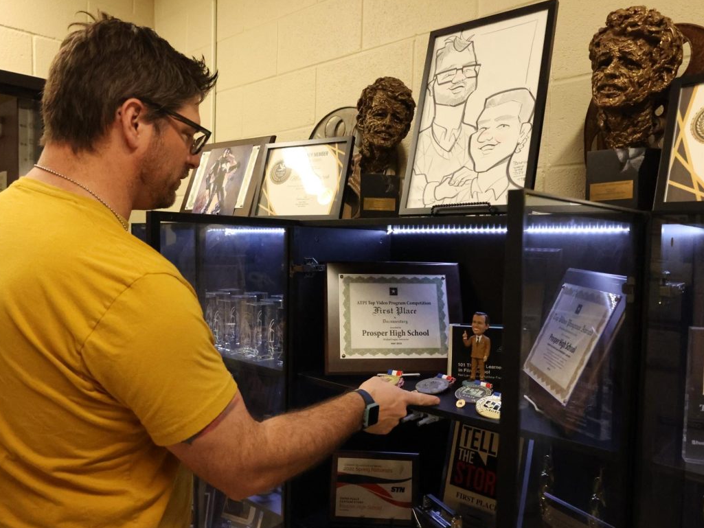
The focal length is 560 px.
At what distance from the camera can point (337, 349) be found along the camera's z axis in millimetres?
1574

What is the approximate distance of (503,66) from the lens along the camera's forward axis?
54.6 inches

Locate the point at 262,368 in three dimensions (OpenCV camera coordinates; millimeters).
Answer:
(-268, 314, 1680)

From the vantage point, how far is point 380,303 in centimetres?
162

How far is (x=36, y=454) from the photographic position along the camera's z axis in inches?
36.9

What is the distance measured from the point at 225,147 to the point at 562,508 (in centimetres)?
183

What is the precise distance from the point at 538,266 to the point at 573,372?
0.78ft

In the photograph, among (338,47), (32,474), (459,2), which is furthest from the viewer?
(338,47)

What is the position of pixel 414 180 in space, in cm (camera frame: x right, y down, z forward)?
(17, -23, 152)

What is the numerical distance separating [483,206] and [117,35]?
0.80 metres

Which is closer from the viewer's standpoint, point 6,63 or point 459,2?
point 459,2

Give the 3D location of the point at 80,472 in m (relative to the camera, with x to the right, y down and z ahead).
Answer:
(-0.46, 0.36, 0.96)

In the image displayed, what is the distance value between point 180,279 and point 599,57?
96cm

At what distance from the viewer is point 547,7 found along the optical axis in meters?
1.32

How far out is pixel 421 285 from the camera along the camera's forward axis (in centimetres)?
163

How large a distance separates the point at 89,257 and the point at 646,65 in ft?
3.60

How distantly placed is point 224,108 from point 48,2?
1.02 meters

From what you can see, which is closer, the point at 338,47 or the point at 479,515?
the point at 479,515

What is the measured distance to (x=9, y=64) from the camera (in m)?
2.67

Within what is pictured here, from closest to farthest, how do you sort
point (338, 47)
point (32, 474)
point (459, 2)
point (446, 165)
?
point (32, 474) < point (446, 165) < point (459, 2) < point (338, 47)

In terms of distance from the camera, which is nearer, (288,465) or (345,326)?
(288,465)

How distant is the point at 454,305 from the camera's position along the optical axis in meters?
1.62

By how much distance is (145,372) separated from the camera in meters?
0.88
